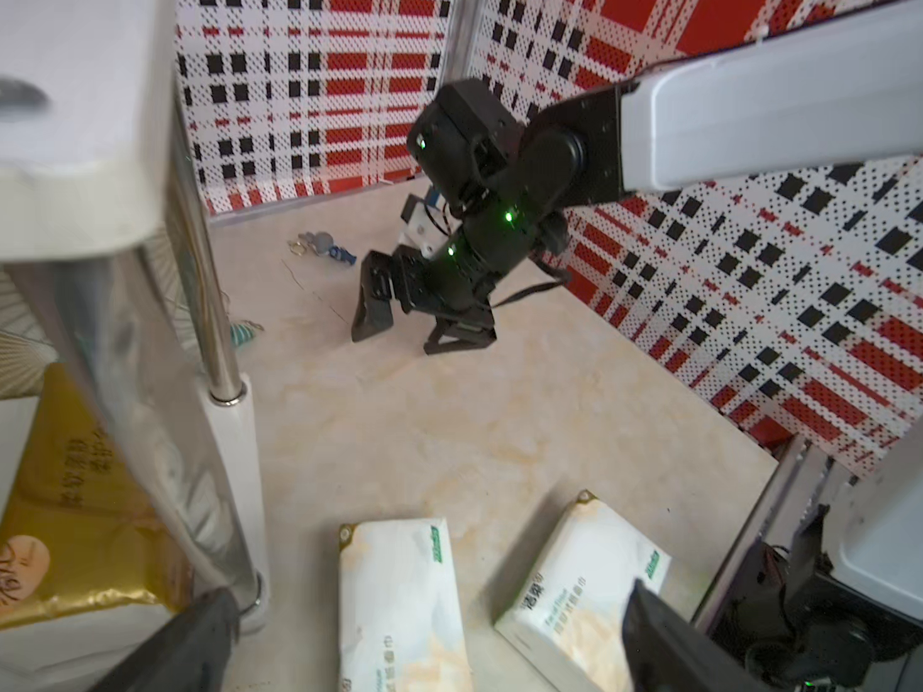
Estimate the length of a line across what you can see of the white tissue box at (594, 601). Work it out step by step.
Real size ≈ 13.8 cm
Edge pixels: (547, 679), (638, 531)
Size in the image = √((638 − 547)² + (679 − 531)²) = 174 px
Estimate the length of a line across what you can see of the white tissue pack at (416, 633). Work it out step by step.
Real size ≈ 8.5 cm
Edge pixels: (339, 640), (462, 629)
Size in the image = √((462 − 339)² + (640 − 629)²) = 123 px
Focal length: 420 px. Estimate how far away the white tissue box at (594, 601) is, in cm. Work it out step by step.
Distance = focal length × real size ÷ size in the image = 420 × 13.8 ÷ 174 = 33.3 cm
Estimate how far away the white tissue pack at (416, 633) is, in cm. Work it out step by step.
Distance = focal length × real size ÷ size in the image = 420 × 8.5 ÷ 123 = 29.0 cm
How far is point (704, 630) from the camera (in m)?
0.388
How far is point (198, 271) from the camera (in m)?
0.267
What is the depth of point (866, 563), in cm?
27.4
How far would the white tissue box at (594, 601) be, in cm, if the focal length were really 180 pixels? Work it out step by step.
Distance = focal length × real size ÷ size in the image = 180 × 13.8 ÷ 174 = 14.3 cm
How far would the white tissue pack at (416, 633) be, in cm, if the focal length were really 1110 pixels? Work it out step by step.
Distance = focal length × real size ÷ size in the image = 1110 × 8.5 ÷ 123 = 76.7 cm
